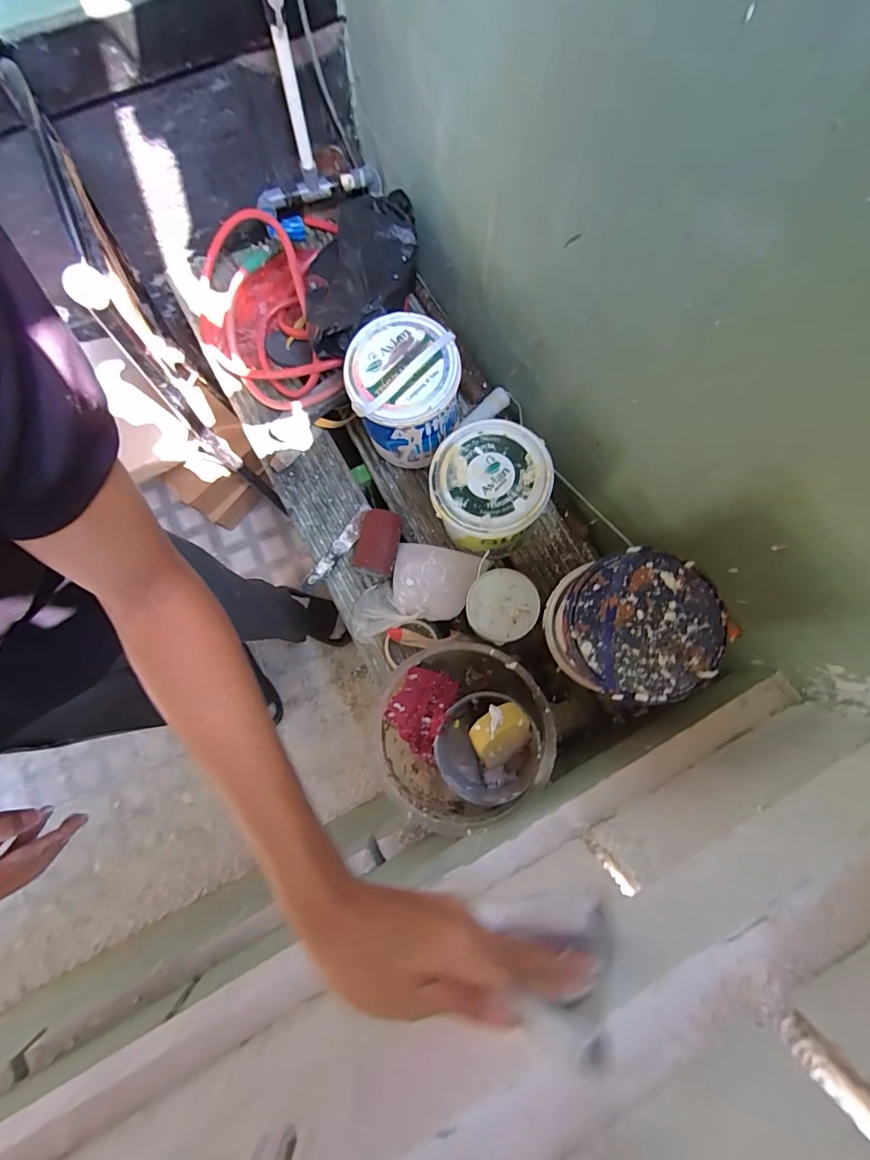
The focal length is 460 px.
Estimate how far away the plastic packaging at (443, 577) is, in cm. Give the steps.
Edge pixels: (392, 572), (480, 572)
True span ~ 15.3 cm
Span in pixels = 480 - 392 = 88 px
Distance from the camera = focal length * true span / span in pixels = 460 * 15.3 / 88 = 80.0 cm
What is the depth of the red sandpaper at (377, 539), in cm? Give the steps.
Edge pixels: (386, 510), (369, 574)
True span ~ 12.0 cm
Span in pixels = sqrt((386 - 369)**2 + (574 - 510)**2) = 66 px
Distance from the camera = focal length * true span / span in pixels = 460 * 12.0 / 66 = 83.6 cm
